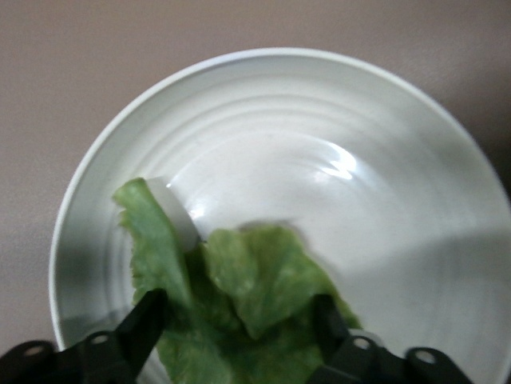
[request] How far apart are the jaw tips and the lettuce? A rough figure will do. Tell me briefly.
[reply] Right now, the lettuce is 4 cm from the gripper tips.
